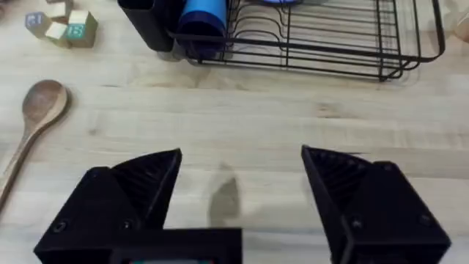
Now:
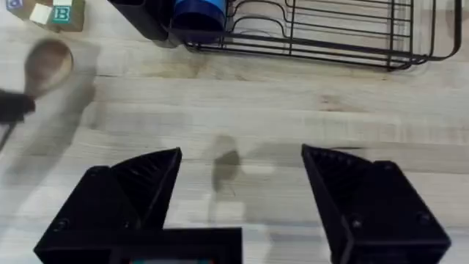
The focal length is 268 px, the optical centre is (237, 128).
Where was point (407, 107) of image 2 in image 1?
[403, 114]
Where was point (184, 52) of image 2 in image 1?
[187, 65]
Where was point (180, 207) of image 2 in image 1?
[179, 214]
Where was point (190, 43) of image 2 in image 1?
[192, 54]
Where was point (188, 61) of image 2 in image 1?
[190, 73]
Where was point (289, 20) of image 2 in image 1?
[285, 36]
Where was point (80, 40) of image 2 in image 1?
[89, 55]
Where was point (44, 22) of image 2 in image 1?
[58, 37]
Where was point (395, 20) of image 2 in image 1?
[382, 37]
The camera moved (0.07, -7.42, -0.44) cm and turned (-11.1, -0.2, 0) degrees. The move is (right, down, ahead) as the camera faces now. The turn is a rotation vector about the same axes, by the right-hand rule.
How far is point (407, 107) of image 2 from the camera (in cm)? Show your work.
In image 1: (403, 114)
Lens distortion: small
Without the rotation = (403, 114) rotated by (11.1, 0.2, 0) degrees = (409, 61)
Disparity in y = 61 - 107 = -46 px
Pixels from centre = 61 - 128 = -67 px
Depth = (focal length * move down - pixels from centre * move ahead) / disparity = (268 * (-7.42) - (-67) * (-0.44)) / (-46) = (-1988.56 - 29.48) / (-46) = -2018.04 / (-46) = 43.9 cm
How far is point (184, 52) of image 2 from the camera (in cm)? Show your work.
In image 1: (187, 65)
Lens distortion: small
Without the rotation = (187, 65) rotated by (11.1, 0.2, 0) degrees = (185, 7)
Disparity in y = 7 - 52 = -45 px
Pixels from centre = 7 - 128 = -121 px
Depth = (focal length * move down - pixels from centre * move ahead) / disparity = (268 * (-7.42) - (-121) * (-0.44)) / (-45) = (-1988.56 - 53.24) / (-45) = -2041.8 / (-45) = 45.4 cm
